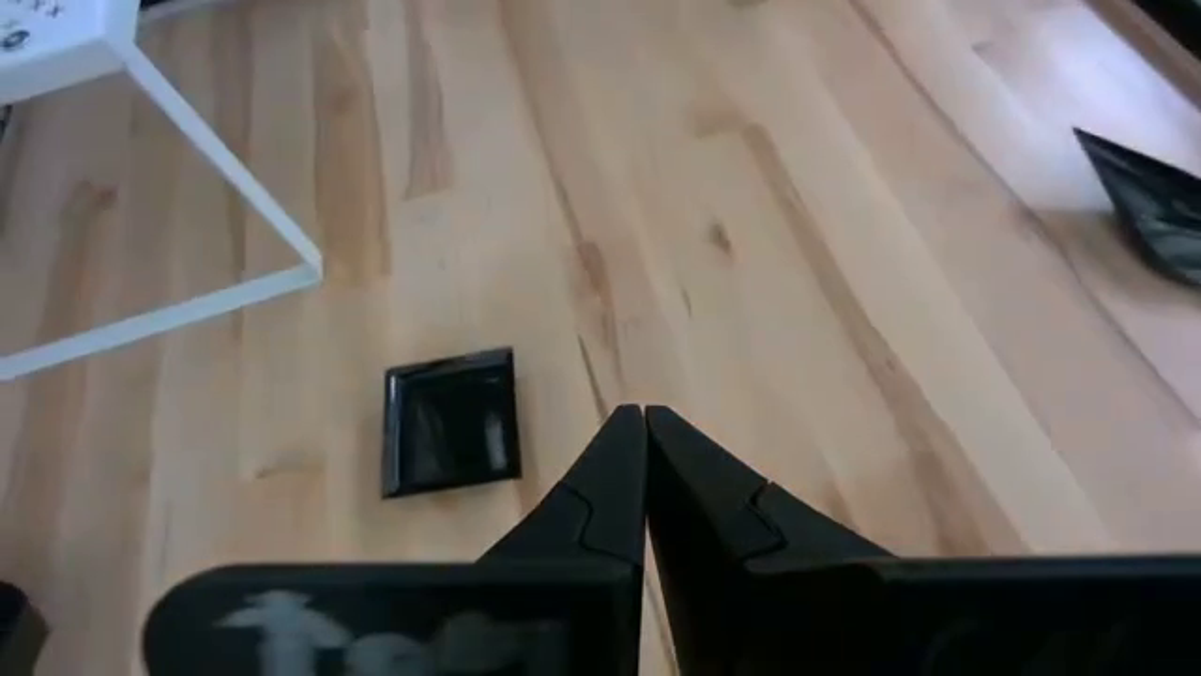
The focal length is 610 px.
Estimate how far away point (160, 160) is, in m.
0.40
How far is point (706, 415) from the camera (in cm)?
27.2
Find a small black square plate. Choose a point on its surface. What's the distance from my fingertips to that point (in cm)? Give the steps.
Where the fingertips would meet: pixel (655, 438), depth ≈ 10.9 cm
Small black square plate: pixel (453, 449), depth ≈ 27.0 cm
Ahead = object depth - fingertip depth = 27.0 - 10.9 = 16.1 cm
Right of the fingertips ≈ -7.4 cm
Down from the fingertips ≈ 3.3 cm
Straight-line distance = sqrt(ahead^2 + right^2 + down^2) = sqrt(16.1^2 + (-7.4)^2 + 3.3^2) = 18.0 cm
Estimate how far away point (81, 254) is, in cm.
37.0
